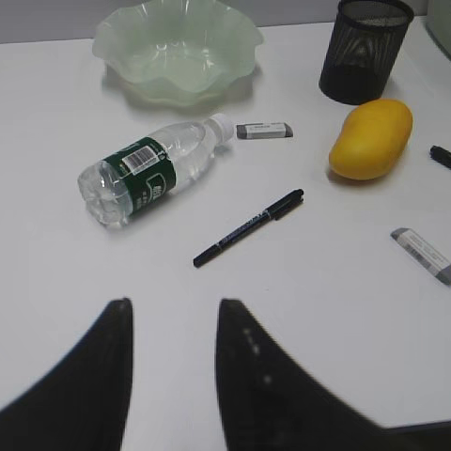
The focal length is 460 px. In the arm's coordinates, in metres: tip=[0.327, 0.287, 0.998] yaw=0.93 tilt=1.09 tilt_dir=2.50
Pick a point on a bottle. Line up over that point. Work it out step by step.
Bottle: at (146, 181)
Spot straight below the gripper: below the image
Offset right in the image ≈ -0.021 m
Offset up in the image ≈ 0.244 m
Image right, in the arm's axes = (cos(yaw), sin(yaw)) = (cos(0.93), sin(0.93)) = (0.598, 0.802)
Image up, in the arm's axes = (-sin(yaw), cos(yaw)) = (-0.802, 0.598)
Move = offset right * image right + offset up * image up = -0.021 * (0.598, 0.802) + 0.244 * (-0.802, 0.598) = (-0.208, 0.129) m
Goal = tip + move = (0.327, 0.287) + (-0.208, 0.129) = (0.119, 0.416) m
Distance to move = sqrt((-0.208)^2 + 0.129^2) = 0.245 m
Lined up before moving (within 0.02 m)? 0.245 >= 0.02, so no
